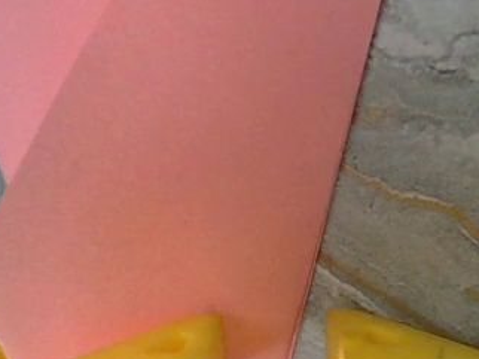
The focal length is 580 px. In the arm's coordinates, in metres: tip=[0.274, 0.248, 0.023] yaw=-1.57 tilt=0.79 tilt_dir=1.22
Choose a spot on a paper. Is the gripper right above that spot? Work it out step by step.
Paper: pixel (167, 198)
Spot straight below the gripper: (301, 323)
Gap right in the picture ≈ -0.020 m
Gap up in the picture ≈ 0.021 m
Picture right, in the arm's axes = (cos(yaw), sin(yaw)) = (cos(-1.57), sin(-1.57)) = (0.001, -1.000)
Picture up, in the arm's axes = (-sin(yaw), cos(yaw)) = (1.000, 0.001)
Move = gap right · picture right + gap up · picture up = -0.020 · (0.001, -1.000) + 0.021 · (1.000, 0.001) = (0.021, 0.020) m
Target = tip + move = (0.274, 0.248) + (0.021, 0.020) = (0.295, 0.268) m
Distance to move = √(0.021² + 0.020²) = 0.029 m
Lined up (within 0.02 m)? 0.029 ≥ 0.02, so no
